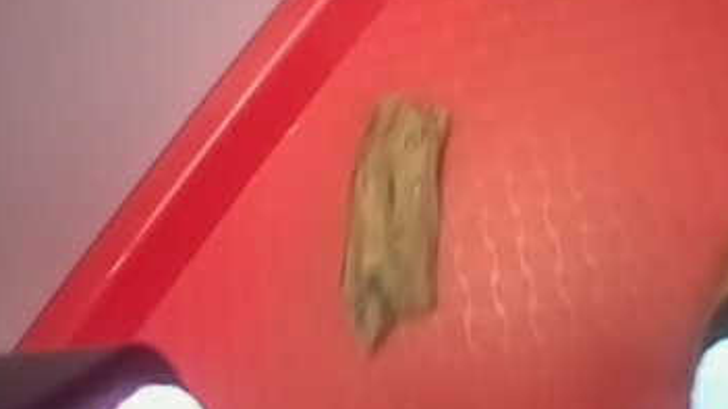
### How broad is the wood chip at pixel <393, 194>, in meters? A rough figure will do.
Around 0.02 m across.

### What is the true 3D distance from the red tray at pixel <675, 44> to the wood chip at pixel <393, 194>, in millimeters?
About 88 mm apart.

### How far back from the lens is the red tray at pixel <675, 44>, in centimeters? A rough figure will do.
About 19 cm.

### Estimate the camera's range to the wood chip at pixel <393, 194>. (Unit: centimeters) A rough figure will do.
Depth: 18 cm.

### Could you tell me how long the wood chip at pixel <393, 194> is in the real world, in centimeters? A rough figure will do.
Probably 6 cm.

